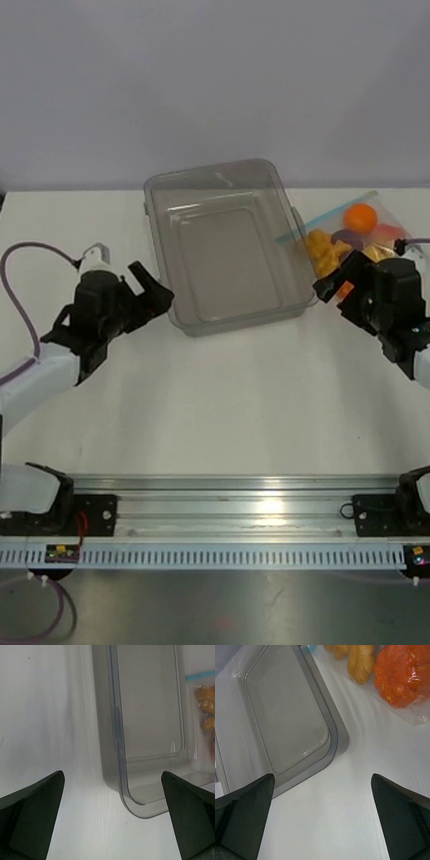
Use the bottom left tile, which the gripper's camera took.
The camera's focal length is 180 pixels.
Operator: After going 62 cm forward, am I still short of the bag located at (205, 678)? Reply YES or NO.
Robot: NO
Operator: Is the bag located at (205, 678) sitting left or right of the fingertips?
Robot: right
